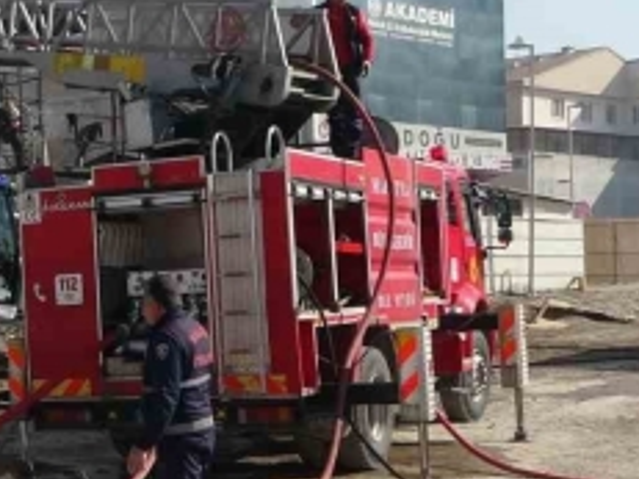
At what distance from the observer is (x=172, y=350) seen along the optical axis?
21.6 feet

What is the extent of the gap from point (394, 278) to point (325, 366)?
4.08 ft

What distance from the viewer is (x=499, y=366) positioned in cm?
1202

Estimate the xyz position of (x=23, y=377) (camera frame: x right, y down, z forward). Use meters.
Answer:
(-1.85, 0.87, 9.44)

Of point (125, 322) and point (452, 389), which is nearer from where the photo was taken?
point (125, 322)

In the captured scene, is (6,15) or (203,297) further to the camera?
(6,15)

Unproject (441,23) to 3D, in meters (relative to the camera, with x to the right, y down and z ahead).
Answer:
(3.77, -6.83, 49.22)

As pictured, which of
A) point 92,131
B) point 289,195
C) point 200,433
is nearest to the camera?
point 200,433

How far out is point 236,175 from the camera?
29.7ft

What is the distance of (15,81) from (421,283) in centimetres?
768

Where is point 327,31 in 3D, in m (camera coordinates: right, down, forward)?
(0.06, -1.65, 12.20)

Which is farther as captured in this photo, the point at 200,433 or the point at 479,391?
the point at 479,391

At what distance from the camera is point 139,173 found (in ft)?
30.5

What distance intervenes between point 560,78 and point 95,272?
6010 centimetres

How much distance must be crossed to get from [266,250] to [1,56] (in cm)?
616

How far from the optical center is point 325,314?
31.1ft

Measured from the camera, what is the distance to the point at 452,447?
11817 mm

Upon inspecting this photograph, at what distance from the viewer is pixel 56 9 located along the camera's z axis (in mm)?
14058

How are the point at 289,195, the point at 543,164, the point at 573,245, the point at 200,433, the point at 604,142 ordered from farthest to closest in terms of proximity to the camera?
the point at 604,142 → the point at 543,164 → the point at 573,245 → the point at 289,195 → the point at 200,433

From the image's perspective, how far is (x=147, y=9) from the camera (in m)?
13.5

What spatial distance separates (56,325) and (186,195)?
1.15 metres

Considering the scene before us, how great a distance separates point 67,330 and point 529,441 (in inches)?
173

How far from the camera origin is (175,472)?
21.5ft
